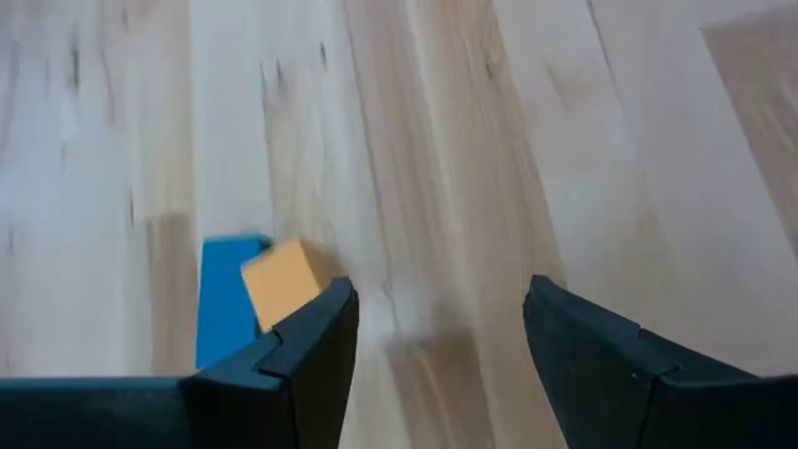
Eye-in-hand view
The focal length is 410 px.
What advance is still needed to bring the fingertips level with the blue block at (x=228, y=299)? Roughly is fine.
Answer: ~6 centimeters
Please say whether the blue block at (x=228, y=299) lies to the right of the robot's hand. Write 1 for yes and 0 for no.
Answer: 0
Estimate how much forward motion is left before the fingertips draw even with the orange cube at (x=284, y=281). Roughly is fine.
Answer: ~5 centimeters
How much do I need to move up or down, in my own frame, to center the gripper on the blue block at (x=228, y=299)? Roughly is fine.
Answer: Down 4 centimeters
